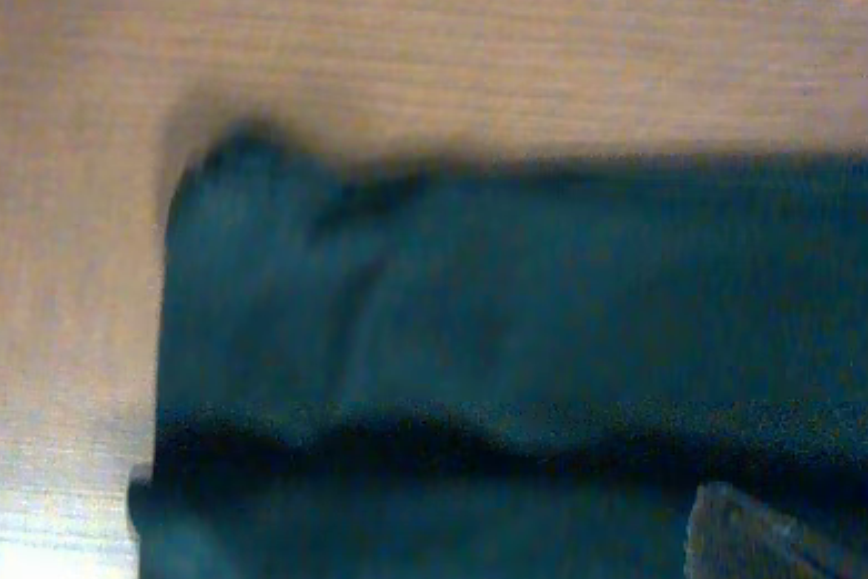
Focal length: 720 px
need to line the fingers up with the black fabric at (x=482, y=353), which way, left or right? Answer in a sentence. Relative to the gripper, the black fabric at (x=482, y=353) is on the right.
Robot, how far forward along the gripper's pointing direction is the black fabric at (x=482, y=353) from your fingertips? Answer in a sentence. Counting only the direction the gripper points, the black fabric at (x=482, y=353) is ahead of the jaw tips by 14.1 centimeters.
